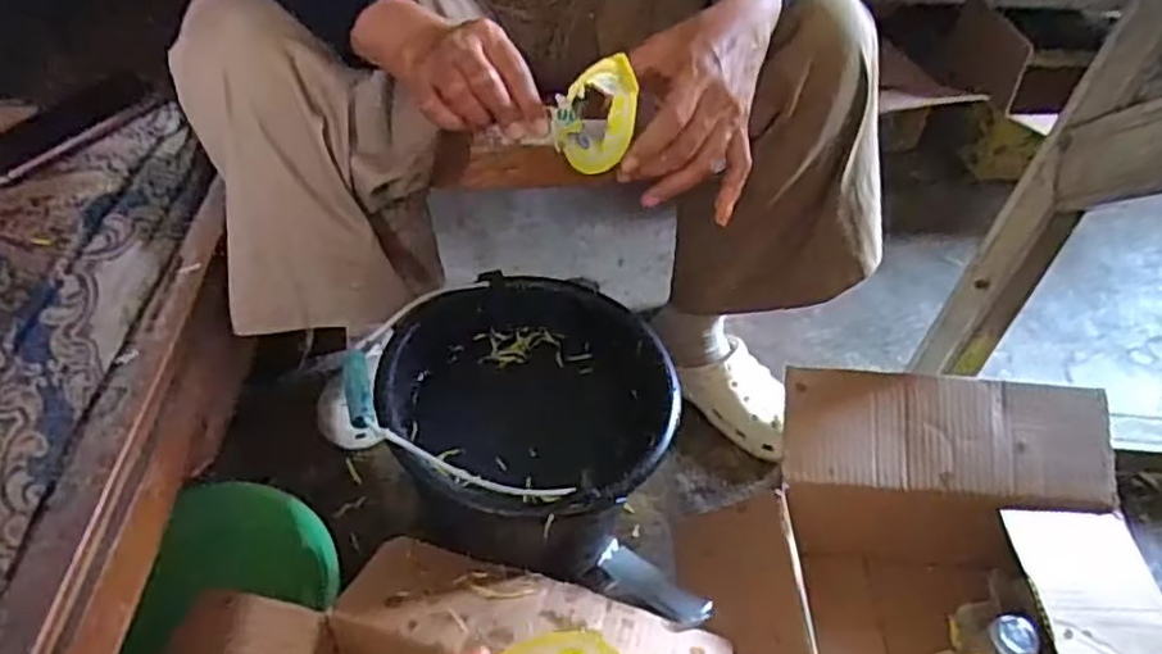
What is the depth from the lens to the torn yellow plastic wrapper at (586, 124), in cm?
53.6
